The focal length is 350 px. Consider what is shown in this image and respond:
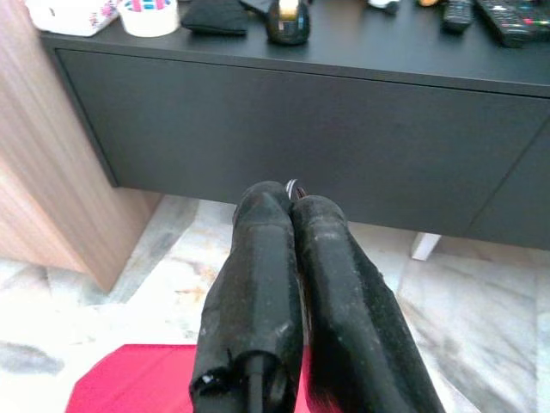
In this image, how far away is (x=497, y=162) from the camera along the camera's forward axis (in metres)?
0.562

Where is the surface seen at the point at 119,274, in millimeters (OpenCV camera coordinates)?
(-399, 187, 897)

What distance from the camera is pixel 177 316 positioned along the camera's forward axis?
2.745ft

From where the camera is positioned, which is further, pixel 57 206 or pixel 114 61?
pixel 57 206

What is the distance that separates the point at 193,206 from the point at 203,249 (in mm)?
160

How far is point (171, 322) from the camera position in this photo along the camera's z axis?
82.7 cm

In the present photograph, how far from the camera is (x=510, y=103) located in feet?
1.595

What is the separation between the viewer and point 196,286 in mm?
890

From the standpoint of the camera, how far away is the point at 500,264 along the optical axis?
93.5cm

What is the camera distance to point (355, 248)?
0.223ft

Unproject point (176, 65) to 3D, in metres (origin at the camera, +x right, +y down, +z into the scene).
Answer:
(-0.150, -0.210, 0.537)

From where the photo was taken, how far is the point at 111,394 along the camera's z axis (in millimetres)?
326

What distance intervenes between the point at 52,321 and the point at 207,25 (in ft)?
2.488

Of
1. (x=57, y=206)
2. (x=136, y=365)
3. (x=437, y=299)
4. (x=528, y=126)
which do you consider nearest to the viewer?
(x=136, y=365)

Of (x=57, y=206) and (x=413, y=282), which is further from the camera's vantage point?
(x=413, y=282)

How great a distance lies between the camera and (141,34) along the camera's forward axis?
0.542m

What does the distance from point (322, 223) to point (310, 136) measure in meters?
0.531

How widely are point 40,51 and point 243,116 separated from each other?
34.1 centimetres

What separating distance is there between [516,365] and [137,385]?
82.3 centimetres

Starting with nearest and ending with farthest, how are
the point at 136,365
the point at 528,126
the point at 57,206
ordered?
the point at 136,365, the point at 528,126, the point at 57,206

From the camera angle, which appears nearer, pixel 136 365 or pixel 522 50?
pixel 136 365

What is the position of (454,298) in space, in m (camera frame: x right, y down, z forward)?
(0.455, 0.245, 0.872)

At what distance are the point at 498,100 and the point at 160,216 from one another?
0.877 metres
